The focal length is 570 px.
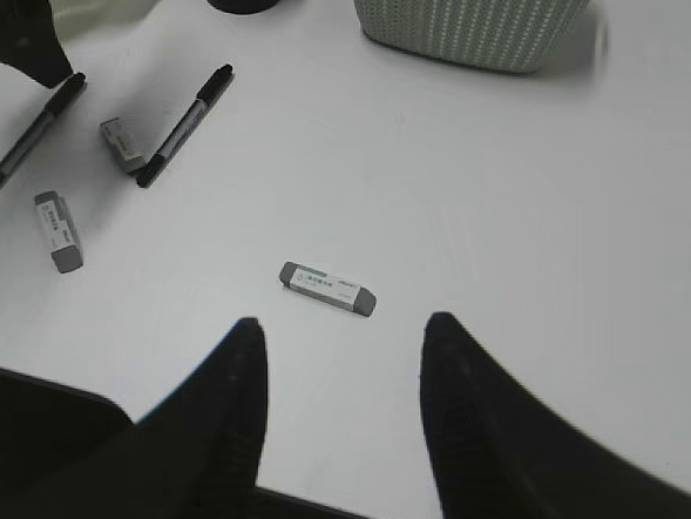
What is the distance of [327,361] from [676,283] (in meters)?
0.233

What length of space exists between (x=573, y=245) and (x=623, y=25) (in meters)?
0.263

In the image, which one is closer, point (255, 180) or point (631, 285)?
point (631, 285)

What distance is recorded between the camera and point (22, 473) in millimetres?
307

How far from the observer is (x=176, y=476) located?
0.068m

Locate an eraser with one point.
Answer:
[329, 287]

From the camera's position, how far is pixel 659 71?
488 mm

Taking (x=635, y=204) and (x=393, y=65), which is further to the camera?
(x=393, y=65)

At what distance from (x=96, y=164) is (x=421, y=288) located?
0.814ft

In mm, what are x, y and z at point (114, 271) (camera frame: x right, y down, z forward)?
(-147, 8, 371)

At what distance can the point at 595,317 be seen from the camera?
36.1 cm

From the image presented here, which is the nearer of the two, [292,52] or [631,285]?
[631,285]

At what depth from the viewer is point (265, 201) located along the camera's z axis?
403 millimetres

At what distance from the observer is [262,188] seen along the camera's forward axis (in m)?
0.409

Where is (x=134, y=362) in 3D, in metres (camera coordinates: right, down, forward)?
(-0.122, 0.059, 0.339)

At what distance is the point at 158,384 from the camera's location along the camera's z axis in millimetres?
333

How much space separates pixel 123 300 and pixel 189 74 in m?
0.207

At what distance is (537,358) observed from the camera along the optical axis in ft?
1.135
